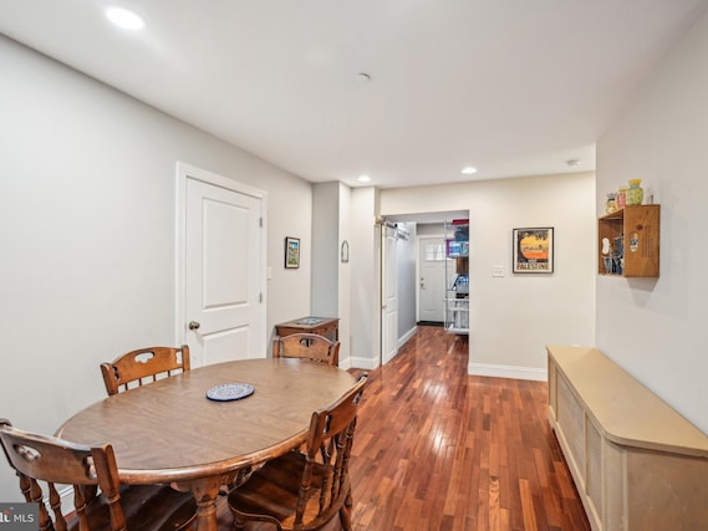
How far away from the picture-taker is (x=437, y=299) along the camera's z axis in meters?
8.20

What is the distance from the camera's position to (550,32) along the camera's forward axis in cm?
164

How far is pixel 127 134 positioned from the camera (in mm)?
2232

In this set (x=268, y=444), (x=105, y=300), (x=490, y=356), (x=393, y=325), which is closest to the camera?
(x=268, y=444)

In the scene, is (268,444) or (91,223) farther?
(91,223)

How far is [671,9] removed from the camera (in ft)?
4.90

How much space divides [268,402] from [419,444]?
1.61 metres

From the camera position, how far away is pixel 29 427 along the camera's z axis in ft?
5.68

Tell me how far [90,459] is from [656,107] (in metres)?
2.92

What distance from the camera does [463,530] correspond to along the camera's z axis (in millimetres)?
1797

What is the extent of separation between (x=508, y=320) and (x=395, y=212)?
2.00m

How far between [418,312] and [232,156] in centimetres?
618

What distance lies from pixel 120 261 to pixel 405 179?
3198 mm

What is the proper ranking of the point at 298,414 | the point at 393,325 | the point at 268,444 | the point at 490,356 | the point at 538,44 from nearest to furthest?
the point at 268,444 → the point at 298,414 → the point at 538,44 → the point at 490,356 → the point at 393,325

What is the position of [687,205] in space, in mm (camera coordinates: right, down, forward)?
(1524, -273, 1634)

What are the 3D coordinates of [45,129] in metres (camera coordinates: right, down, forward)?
(-1.59, -0.70, 1.81)

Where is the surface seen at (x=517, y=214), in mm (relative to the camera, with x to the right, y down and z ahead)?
(1951, -610, 4263)

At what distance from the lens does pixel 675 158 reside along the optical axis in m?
1.75

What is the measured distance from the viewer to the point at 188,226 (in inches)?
105

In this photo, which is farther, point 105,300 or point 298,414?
point 105,300

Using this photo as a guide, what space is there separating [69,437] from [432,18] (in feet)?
7.04

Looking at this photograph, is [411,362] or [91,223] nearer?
[91,223]

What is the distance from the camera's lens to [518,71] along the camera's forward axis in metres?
1.96
